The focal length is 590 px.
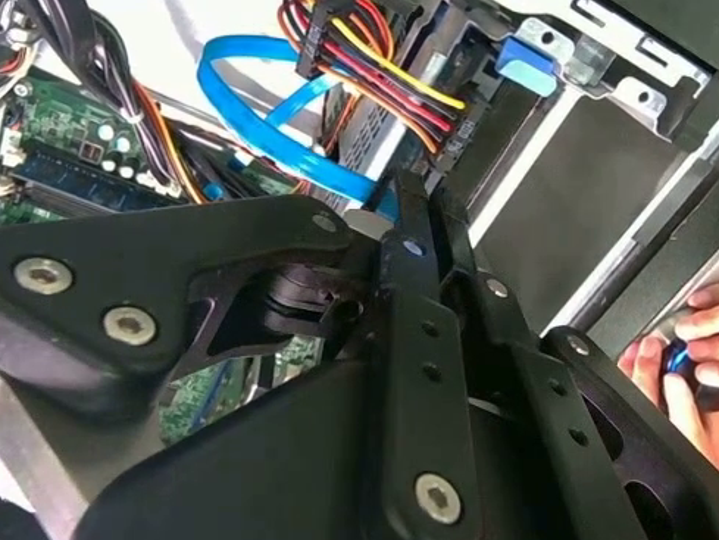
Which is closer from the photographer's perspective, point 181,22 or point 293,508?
point 293,508

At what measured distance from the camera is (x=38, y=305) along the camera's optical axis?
2.64 inches

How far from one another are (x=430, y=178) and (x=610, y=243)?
0.064m

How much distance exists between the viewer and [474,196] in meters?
0.186

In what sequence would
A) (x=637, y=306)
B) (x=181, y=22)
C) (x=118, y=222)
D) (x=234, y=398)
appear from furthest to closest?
(x=234, y=398) → (x=181, y=22) → (x=637, y=306) → (x=118, y=222)

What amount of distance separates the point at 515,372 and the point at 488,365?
0.012m

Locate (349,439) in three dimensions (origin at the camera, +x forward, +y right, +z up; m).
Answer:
(0.075, -0.001, -0.021)

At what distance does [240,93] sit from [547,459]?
283mm

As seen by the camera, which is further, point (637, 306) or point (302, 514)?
point (637, 306)

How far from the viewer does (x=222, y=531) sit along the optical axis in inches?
2.28

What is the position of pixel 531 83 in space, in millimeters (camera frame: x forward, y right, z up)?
(157, 48, 52)

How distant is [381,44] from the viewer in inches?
8.25

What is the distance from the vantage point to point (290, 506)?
63mm

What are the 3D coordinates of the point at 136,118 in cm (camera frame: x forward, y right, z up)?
(24.3, -9.3, 6.3)

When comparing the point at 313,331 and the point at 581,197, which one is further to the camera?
the point at 581,197

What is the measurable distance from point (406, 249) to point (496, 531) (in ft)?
0.188

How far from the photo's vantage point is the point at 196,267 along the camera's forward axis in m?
0.085

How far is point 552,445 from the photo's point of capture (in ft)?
0.260

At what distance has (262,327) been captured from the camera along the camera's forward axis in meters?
0.109

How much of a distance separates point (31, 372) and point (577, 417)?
0.238 ft

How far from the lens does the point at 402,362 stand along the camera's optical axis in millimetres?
80

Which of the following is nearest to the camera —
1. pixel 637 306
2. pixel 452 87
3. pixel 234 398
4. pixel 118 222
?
pixel 118 222
